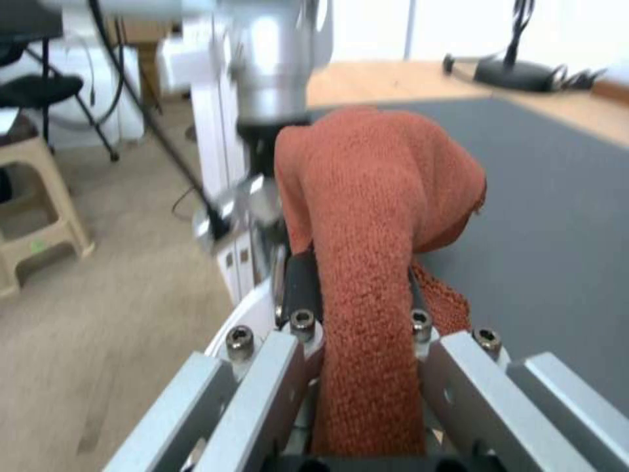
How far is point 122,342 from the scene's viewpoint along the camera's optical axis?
123.7 cm

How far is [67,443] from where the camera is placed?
0.963 metres

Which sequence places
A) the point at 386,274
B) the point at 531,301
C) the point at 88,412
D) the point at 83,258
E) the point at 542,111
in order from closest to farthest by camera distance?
the point at 386,274, the point at 531,301, the point at 542,111, the point at 88,412, the point at 83,258

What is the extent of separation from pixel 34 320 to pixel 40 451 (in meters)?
0.509

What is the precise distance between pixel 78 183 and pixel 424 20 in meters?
2.152

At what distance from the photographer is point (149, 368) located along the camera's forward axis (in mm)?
1163

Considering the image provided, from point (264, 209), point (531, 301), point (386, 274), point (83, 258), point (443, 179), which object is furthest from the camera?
point (83, 258)

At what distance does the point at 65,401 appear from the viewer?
105.4cm

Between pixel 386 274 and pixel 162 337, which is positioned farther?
pixel 162 337

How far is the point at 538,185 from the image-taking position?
0.320 meters

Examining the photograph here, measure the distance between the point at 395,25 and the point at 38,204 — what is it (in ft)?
6.189

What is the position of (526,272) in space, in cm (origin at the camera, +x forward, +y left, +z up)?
(22.1, -14.8, -1.9)

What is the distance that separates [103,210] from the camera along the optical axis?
6.108 ft

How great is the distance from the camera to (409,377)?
8.3 cm

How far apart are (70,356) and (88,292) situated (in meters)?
0.283

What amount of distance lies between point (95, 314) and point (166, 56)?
4.505ft

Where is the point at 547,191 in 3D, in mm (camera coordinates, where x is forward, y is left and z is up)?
(311, -229, 33)

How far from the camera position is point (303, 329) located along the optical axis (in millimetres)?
90

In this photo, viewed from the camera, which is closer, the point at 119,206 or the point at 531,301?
the point at 531,301

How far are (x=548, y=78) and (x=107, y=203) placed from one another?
2.146 m

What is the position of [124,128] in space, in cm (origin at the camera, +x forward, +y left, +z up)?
(253.7, 151.0, 64.8)

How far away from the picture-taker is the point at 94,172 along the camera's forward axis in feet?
7.155
